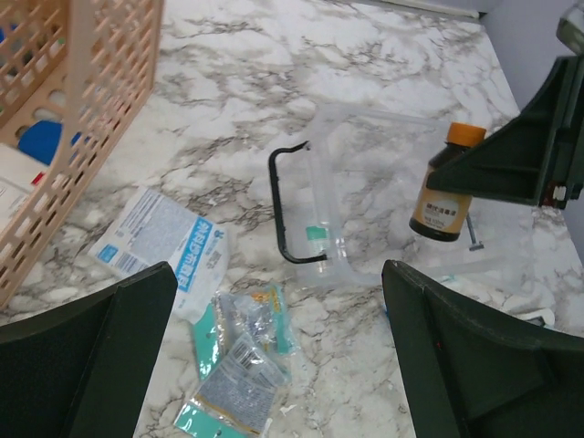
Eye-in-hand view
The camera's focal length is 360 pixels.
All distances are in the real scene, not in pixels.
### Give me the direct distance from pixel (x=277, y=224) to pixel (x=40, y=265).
about 20.4 centimetres

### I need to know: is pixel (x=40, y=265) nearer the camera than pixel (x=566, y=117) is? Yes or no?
no

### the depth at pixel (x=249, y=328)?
about 34.4 centimetres

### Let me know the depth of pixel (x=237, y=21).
about 46.2 centimetres

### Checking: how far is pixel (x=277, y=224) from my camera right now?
about 31.4 centimetres

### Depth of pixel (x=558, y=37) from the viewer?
about 28.8 centimetres

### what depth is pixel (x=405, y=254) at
about 47.2 centimetres

